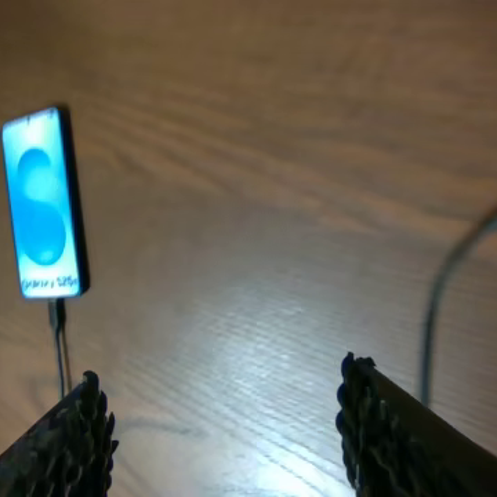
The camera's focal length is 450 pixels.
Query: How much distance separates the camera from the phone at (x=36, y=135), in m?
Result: About 0.378 m from the camera.
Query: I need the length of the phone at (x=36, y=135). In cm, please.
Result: 15.7 cm end to end.
